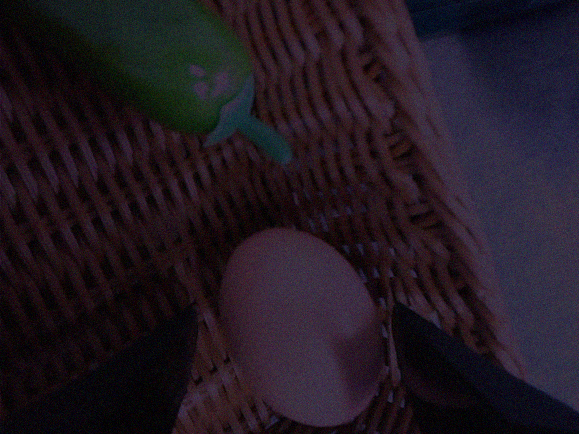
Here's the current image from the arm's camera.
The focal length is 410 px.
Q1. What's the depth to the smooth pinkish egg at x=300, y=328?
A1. 10.7cm

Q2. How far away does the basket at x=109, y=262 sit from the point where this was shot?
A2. 12.1cm

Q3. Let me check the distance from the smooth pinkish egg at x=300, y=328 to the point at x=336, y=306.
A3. 1.1cm

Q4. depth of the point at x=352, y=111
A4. 11.4cm

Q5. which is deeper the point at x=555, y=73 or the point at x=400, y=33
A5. the point at x=555, y=73

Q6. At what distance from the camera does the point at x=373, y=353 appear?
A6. 11.3cm

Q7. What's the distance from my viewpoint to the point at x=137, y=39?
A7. 9.3cm

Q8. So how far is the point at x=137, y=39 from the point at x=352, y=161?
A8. 6.2cm

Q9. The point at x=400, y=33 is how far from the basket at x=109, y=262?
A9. 10.2cm

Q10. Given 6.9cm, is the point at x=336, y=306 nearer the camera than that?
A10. no

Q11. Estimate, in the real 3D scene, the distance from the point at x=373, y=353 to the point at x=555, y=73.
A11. 20.7cm

